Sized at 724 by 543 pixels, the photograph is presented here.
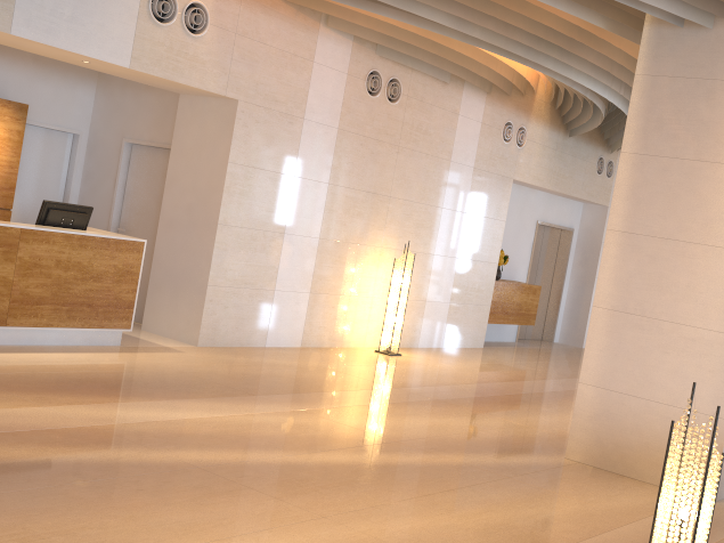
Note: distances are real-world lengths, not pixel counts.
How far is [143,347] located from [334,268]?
9.46 feet

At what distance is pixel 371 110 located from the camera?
40.3 ft

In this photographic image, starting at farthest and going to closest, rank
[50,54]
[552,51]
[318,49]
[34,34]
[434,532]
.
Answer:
[318,49] → [552,51] → [50,54] → [34,34] → [434,532]

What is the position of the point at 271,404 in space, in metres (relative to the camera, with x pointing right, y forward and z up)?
(-0.73, 8.34, -1.08)

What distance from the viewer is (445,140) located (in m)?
13.6

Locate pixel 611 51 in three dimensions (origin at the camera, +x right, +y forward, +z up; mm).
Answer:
(2643, 10536, 2328)

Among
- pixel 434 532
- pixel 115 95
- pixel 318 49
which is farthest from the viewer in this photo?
pixel 115 95

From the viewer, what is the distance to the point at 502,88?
46.3 feet

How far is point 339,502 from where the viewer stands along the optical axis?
5.81 metres

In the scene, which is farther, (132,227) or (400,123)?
(400,123)

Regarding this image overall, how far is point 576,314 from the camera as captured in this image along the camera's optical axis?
1815 cm

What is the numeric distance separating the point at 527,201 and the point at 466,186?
8.87 feet

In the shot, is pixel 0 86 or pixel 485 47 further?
pixel 0 86

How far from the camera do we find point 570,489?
6.99 meters

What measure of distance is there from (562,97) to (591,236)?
13.8 ft

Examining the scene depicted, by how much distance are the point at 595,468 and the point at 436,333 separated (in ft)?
21.2

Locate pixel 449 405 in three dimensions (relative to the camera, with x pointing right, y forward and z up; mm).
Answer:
(844, 9659, -1286)

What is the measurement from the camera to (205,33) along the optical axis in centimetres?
1014

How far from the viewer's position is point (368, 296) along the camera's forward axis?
1287cm

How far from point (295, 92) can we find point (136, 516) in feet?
22.9

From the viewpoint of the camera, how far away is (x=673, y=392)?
7.52 meters

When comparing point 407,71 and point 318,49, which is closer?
point 318,49

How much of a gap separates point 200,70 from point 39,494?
19.3 feet
